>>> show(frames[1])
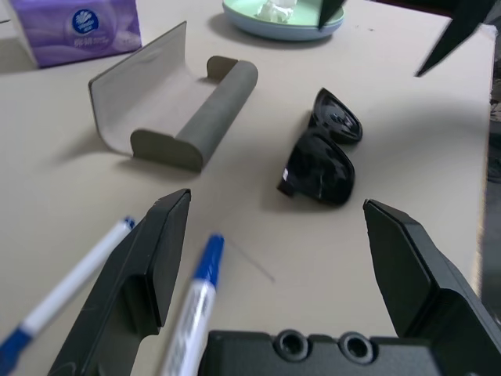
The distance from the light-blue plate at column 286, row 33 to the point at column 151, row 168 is 12.2 inches.
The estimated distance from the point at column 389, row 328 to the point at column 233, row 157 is 6.6 inches.
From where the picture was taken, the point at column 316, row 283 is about 7.3 inches away.
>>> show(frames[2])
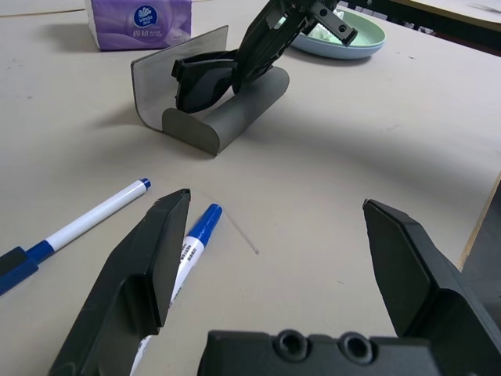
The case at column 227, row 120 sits 10.6 inches from the camera.
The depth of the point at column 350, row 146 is 12.4 inches.
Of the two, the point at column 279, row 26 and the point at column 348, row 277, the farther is the point at column 279, row 26.
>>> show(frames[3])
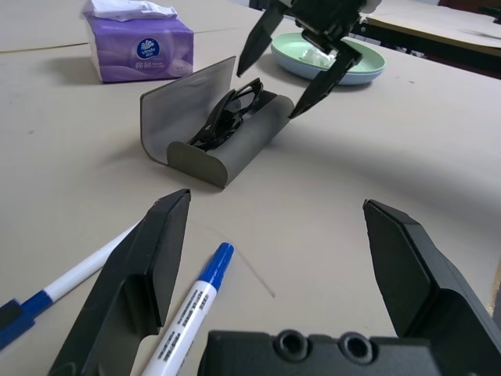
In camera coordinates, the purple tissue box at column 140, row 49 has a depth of 14.8 inches.
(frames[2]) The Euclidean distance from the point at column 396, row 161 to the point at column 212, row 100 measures 7.5 inches.
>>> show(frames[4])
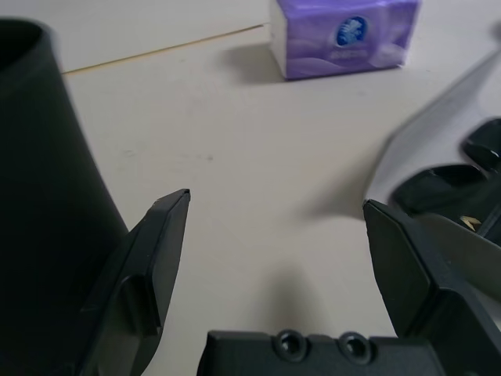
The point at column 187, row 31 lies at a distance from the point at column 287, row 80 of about 8.4 inches.
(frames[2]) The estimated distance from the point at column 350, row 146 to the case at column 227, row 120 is 5.2 inches.
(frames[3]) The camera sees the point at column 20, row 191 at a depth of 9.1 inches.
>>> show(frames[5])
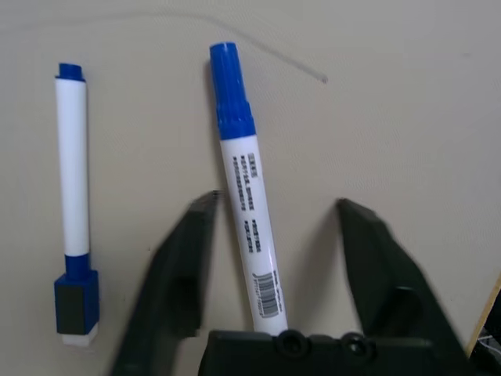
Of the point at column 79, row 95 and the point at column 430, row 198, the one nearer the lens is the point at column 79, row 95.
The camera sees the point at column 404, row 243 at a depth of 5.8 inches.
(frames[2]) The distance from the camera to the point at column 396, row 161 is 12.0 inches.
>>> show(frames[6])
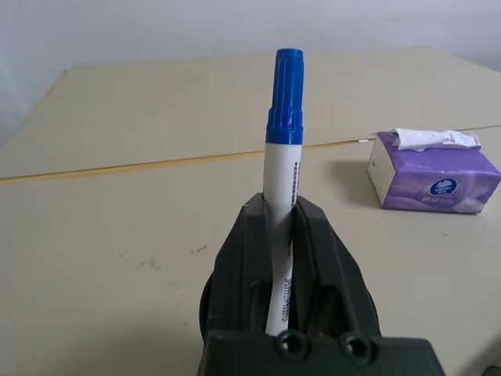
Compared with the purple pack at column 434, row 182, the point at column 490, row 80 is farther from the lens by 17.7 inches.
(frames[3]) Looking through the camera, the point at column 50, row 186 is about 9.4 inches away.
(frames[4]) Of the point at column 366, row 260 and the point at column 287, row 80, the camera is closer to the point at column 366, row 260.
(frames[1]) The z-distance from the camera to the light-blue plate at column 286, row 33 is 17.1 inches.
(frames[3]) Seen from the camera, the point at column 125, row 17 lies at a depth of 15.1 inches.
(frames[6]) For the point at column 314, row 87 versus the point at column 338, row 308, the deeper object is the point at column 314, row 87.
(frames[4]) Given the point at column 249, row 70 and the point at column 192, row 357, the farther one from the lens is the point at column 249, row 70.
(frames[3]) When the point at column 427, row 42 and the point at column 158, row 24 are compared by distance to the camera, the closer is the point at column 158, row 24.
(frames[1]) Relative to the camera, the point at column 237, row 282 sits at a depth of 7.2 inches.
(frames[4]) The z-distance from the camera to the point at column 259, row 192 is 8.0 inches.
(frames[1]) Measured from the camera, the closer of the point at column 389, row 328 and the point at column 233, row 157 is the point at column 389, row 328.
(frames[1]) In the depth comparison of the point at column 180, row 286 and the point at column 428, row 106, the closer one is the point at column 180, row 286.
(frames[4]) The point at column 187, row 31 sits 17.0 inches from the camera.
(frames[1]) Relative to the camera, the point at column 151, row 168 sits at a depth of 9.5 inches.
